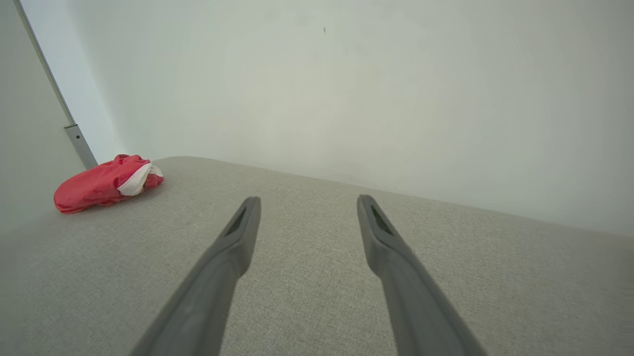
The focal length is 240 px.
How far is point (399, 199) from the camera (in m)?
0.367
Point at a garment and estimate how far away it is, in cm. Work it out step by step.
Location: (101, 184)
Opposite edges: (55, 206), (152, 164)
Size in pixels = √((152 - 55)² + (206 - 164)²) = 106 px
Physical size ≈ 16.7 cm
Distance from the camera = focal length × physical size / size in pixels = 240 × 16.7 / 106 = 37.8 cm
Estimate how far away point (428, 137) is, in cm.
47.4
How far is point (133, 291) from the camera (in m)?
0.235
